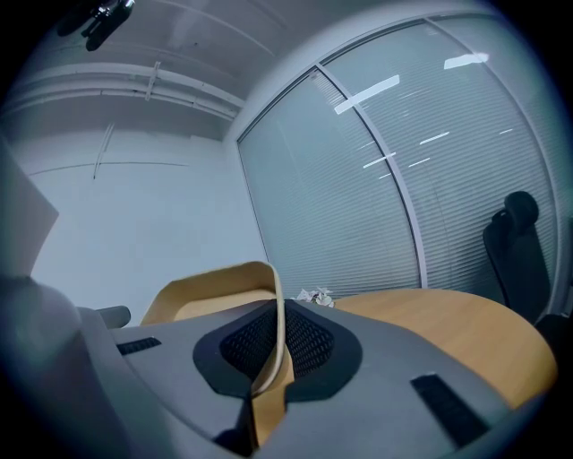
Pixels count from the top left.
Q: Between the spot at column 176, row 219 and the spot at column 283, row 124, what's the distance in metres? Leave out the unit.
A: 1.145
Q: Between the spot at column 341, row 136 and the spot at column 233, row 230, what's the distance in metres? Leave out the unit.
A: 1.163
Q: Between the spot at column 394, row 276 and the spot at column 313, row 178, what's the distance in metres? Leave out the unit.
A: 0.760
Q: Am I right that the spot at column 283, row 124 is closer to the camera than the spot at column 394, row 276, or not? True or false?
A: False
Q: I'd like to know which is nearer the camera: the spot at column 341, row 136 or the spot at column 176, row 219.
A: spot at column 341, row 136
